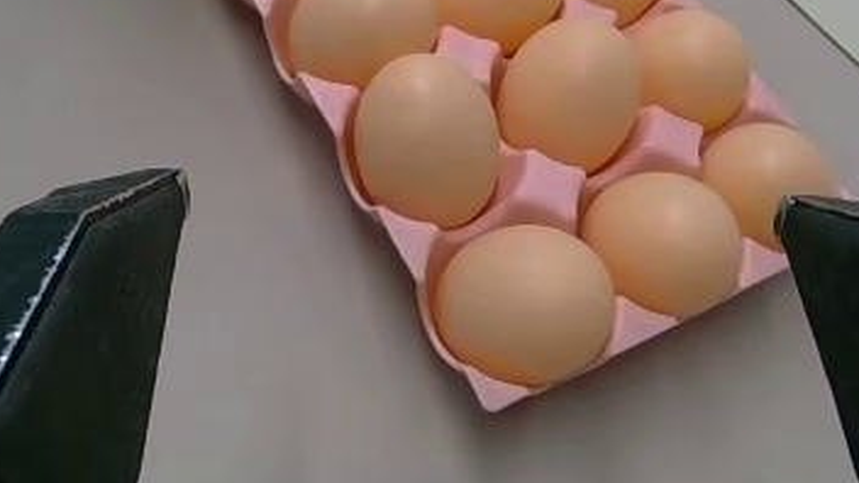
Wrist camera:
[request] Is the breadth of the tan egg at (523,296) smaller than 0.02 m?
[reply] No
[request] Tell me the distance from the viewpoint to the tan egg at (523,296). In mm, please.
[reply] 226 mm
